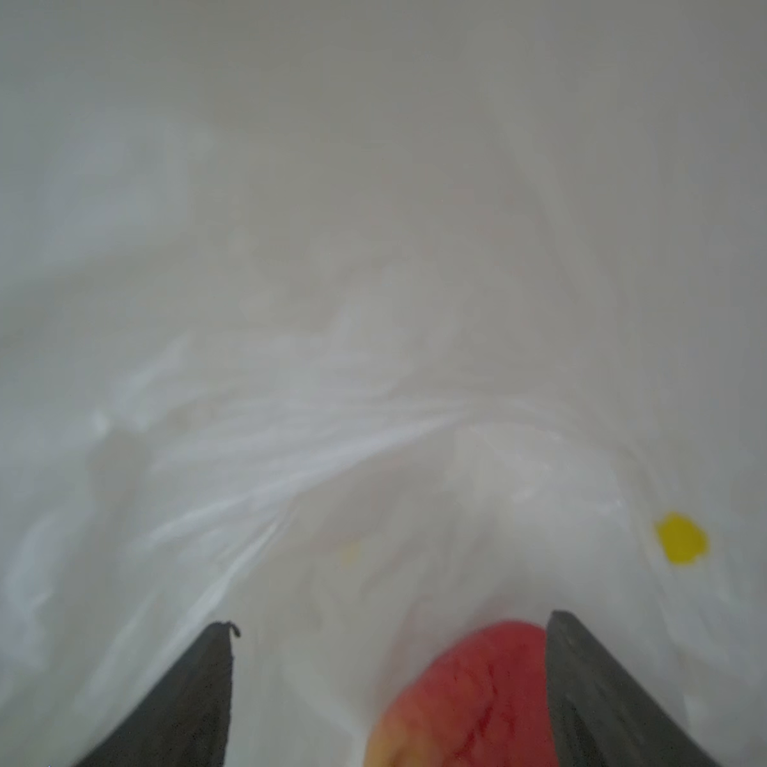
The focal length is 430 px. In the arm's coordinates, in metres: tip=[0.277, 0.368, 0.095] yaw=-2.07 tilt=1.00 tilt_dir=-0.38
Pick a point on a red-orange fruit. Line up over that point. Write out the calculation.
Red-orange fruit: at (468, 696)
Where the gripper would land: (392, 649)
Offset right in the image ≈ 0.026 m
Offset up in the image ≈ -0.013 m
Image right, in the arm's axes = (cos(yaw), sin(yaw)) = (cos(-2.07), sin(-2.07)) = (-0.479, -0.878)
Image up, in the arm's axes = (-sin(yaw), cos(yaw)) = (0.878, -0.479)
Move = offset right × image right + offset up × image up = 0.026 × (-0.479, -0.878) + (-0.013) × (0.878, -0.479) = (-0.024, -0.017) m
Target = tip + move = (0.277, 0.368) + (-0.024, -0.017) = (0.253, 0.351) m
Distance to move = √((-0.024)² + (-0.017)²) = 0.029 m
Already lined up (within 0.02 m)? 0.029 ≥ 0.02, so no
